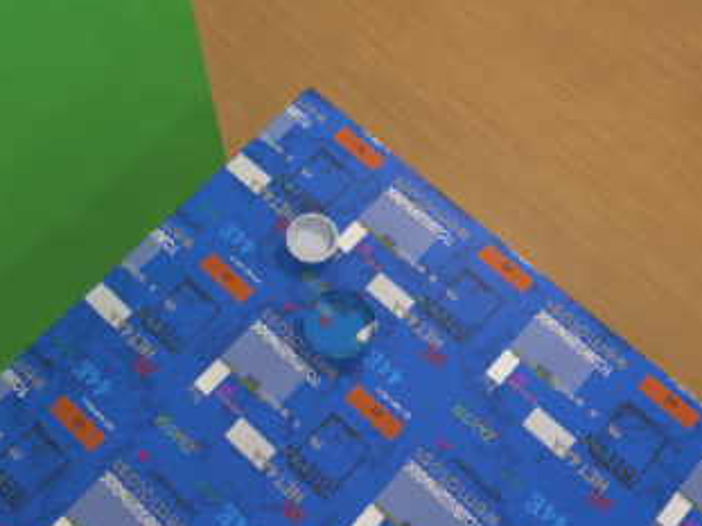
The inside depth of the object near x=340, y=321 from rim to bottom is 0.7 inches.
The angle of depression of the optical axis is 70°.
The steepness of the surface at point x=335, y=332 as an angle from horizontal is 0°.
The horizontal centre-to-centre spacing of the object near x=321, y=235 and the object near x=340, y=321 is 4.4 inches.
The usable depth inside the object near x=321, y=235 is 0.7 inches.
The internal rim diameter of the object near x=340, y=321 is 3.3 inches.
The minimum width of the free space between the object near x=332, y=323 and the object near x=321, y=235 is 1.5 inches.
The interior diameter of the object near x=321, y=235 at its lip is 2.3 inches.
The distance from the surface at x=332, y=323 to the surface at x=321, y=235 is 4.5 inches.
